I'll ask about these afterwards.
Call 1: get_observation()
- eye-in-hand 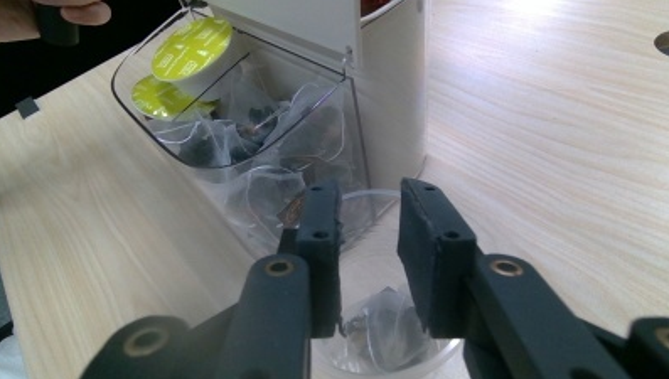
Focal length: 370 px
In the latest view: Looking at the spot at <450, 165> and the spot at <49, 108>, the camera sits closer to the spot at <450, 165>.
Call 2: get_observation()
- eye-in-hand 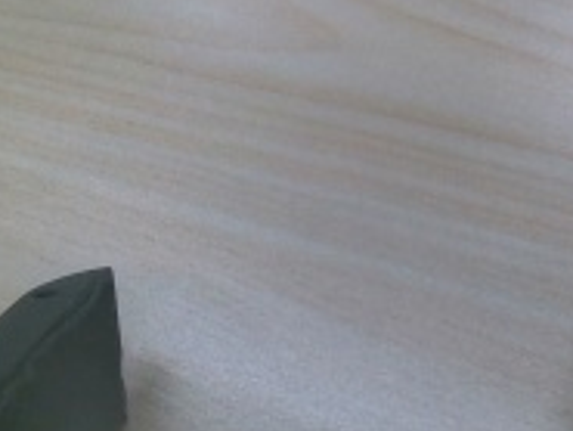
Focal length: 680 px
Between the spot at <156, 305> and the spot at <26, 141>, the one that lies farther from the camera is the spot at <26, 141>.
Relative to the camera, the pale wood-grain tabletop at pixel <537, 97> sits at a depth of 14.0 cm.
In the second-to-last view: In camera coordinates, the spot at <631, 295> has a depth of 19.5 cm.
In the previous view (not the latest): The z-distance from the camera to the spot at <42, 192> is 33.9 cm.
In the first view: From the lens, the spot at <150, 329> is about 6.1 cm away.
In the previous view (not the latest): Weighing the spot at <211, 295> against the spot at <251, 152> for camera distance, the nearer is the spot at <251, 152>.
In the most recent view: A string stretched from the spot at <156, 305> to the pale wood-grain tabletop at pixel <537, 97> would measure 8.8 cm.
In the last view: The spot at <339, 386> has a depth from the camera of 10.9 cm.
